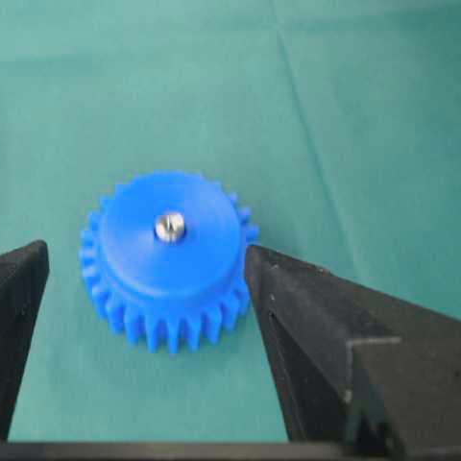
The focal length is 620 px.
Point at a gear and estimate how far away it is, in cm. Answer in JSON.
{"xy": [165, 244], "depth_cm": 25.5}
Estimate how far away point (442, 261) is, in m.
0.296
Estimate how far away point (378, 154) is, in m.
0.325
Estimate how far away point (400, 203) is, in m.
0.311
